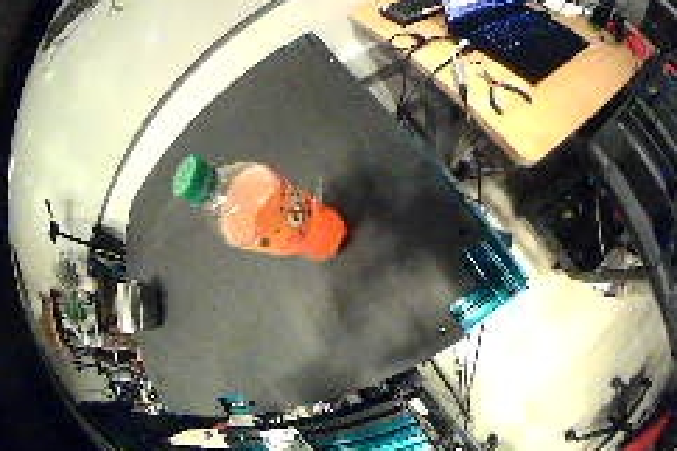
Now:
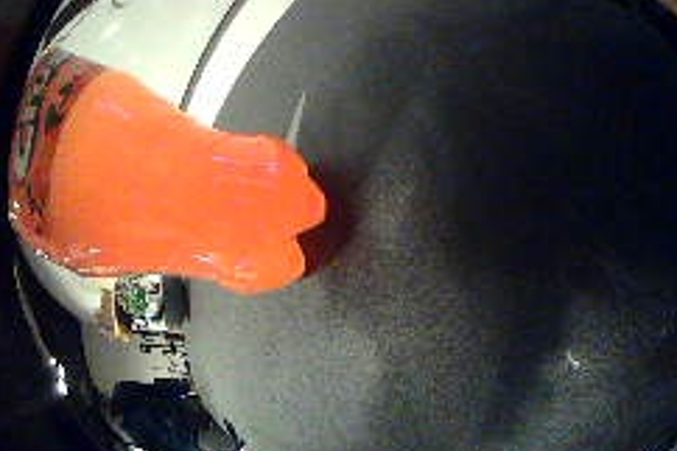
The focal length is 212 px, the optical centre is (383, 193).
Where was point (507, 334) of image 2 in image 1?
[397, 259]
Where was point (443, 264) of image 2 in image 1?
[381, 244]
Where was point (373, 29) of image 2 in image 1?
[356, 155]
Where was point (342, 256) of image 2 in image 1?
[351, 246]
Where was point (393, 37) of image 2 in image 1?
[366, 167]
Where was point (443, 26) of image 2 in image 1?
[385, 171]
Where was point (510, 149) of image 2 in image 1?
[397, 218]
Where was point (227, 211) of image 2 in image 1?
[333, 232]
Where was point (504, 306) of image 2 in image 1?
[395, 252]
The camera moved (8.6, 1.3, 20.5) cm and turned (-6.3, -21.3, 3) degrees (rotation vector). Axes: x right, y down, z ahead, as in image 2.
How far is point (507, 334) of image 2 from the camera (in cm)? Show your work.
Match in image 1: (397, 259)
Lens distortion: too large to triangulate
Depth ~ 4.7 cm
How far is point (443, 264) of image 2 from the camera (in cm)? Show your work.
Match in image 1: (381, 244)
Lens distortion: small
Without the rotation = (381, 244) rotated by (6.3, 21.3, -3) degrees = (465, 220)
Parallax in y = 220 - 264 = -44 px
Pixels from centre = 220 - 193 = 27 px
Depth = (focal length * move down - pixels from centre * move ahead) / parallax = (212 * 1.3 - 27 * 20.5) / (-44) = (275.6 - 553.5) / (-44) = -277.9 / (-44) = 6.3 cm
